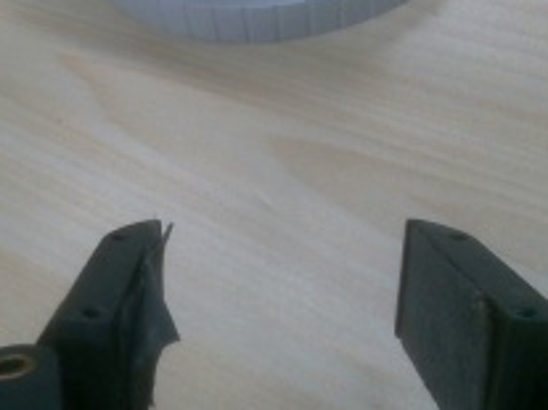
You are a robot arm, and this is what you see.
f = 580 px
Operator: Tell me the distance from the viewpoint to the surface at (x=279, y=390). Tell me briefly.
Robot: 5.7 inches from the camera.
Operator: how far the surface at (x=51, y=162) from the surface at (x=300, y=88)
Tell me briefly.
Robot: 3.3 inches or so.
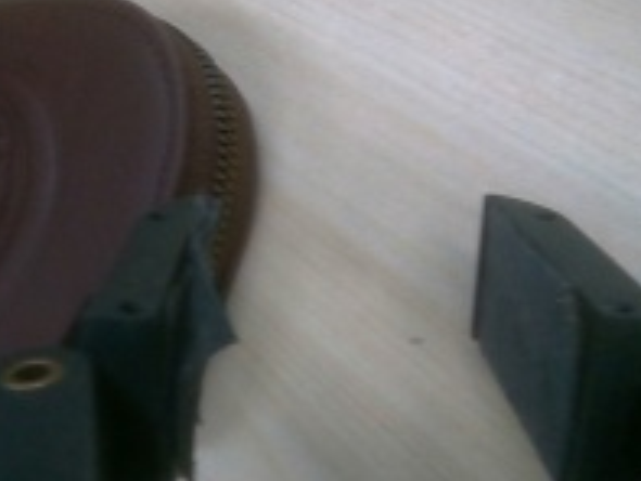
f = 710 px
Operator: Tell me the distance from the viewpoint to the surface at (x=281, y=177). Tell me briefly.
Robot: 5.8 inches from the camera.
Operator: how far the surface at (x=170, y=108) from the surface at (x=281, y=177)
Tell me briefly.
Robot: 1.2 inches or so.
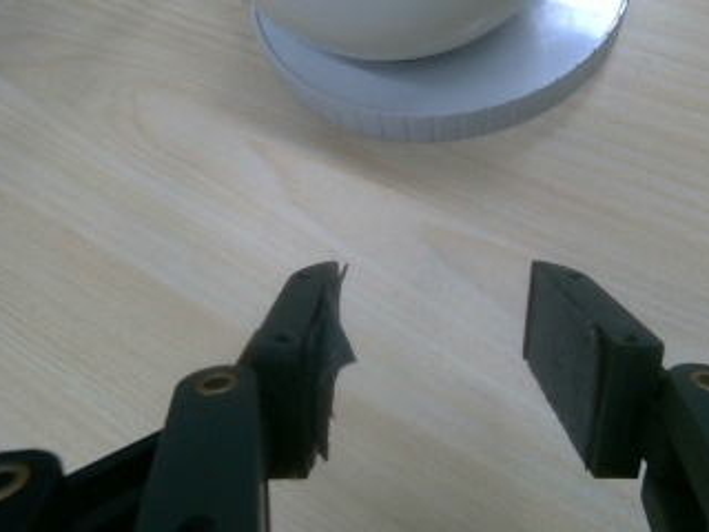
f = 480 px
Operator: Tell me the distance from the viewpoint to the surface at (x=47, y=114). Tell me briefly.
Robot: 9.4 inches from the camera.
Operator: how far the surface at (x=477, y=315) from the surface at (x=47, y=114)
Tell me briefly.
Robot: 8.7 inches or so.
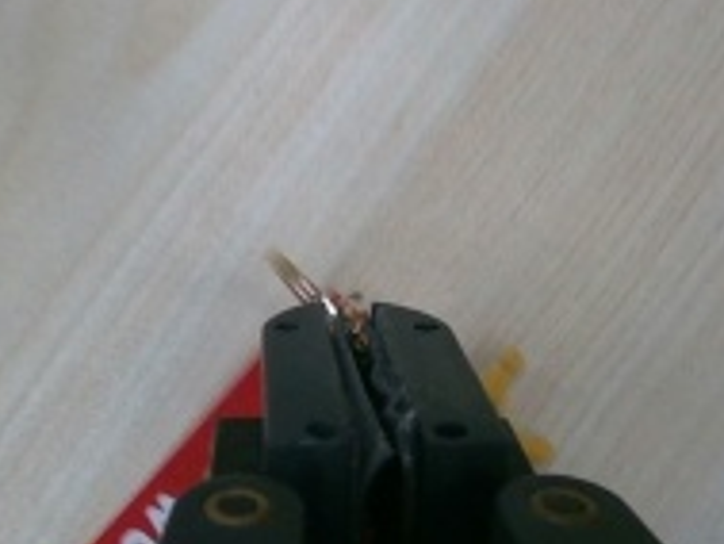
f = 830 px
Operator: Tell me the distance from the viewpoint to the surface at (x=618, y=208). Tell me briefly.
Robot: 5.8 inches from the camera.
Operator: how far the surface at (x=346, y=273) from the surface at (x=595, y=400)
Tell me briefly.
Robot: 1.9 inches or so.
